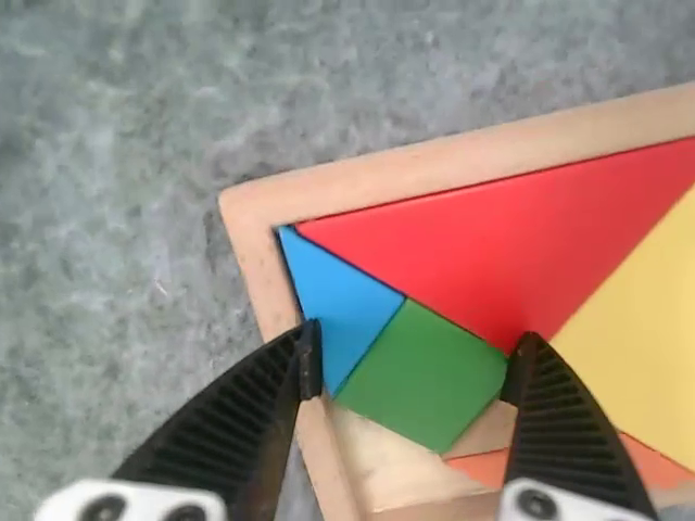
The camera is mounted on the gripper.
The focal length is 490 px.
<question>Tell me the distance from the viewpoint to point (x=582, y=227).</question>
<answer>Close to 4.6 inches.</answer>
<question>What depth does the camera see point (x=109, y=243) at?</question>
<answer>4.9 inches, roughly.</answer>
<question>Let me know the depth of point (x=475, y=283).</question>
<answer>Approximately 4.8 inches.</answer>
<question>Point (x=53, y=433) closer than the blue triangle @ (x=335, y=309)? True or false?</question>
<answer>False.</answer>
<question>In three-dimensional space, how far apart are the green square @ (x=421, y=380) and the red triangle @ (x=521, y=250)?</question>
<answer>Straight line: 1.7 inches.</answer>
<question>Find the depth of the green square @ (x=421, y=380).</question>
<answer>It's roughly 5.2 inches from the lens.</answer>
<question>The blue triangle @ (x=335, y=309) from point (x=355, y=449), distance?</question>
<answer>roughly 2.1 inches</answer>
